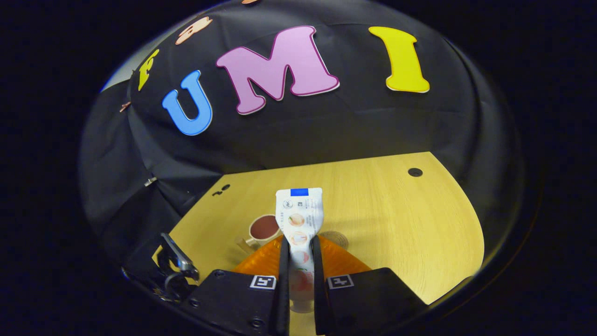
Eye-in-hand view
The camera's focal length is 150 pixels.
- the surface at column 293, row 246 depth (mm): 114
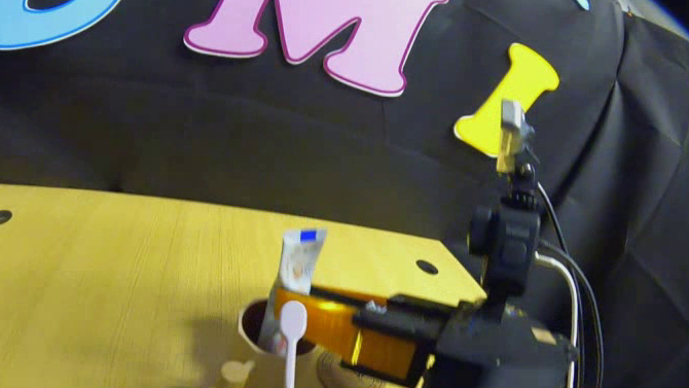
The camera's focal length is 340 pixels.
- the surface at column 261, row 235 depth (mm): 569
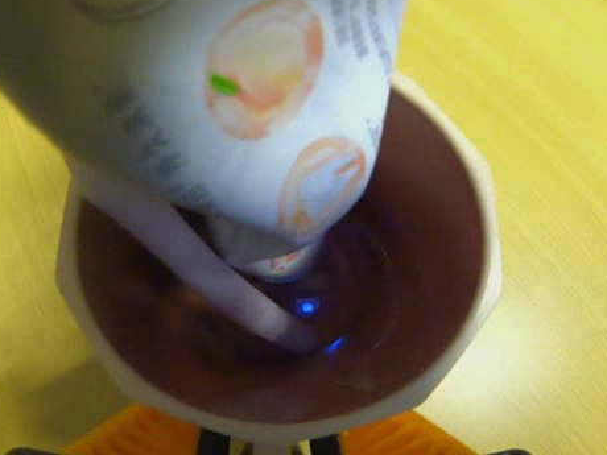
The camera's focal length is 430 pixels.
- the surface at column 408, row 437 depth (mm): 91
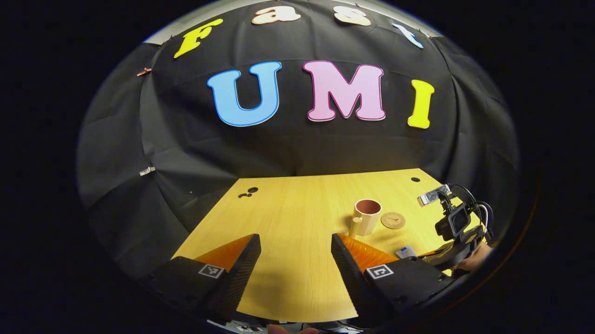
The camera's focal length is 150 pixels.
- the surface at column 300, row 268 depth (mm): 295
